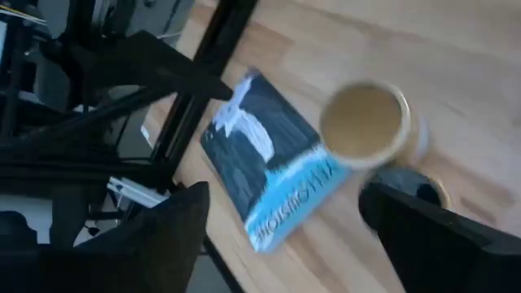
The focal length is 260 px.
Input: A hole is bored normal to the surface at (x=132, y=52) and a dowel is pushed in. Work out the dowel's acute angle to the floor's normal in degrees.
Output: Around 72 deg.
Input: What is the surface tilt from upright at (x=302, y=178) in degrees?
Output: Around 86 deg.
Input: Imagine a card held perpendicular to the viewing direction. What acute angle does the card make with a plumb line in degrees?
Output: Around 48 deg.
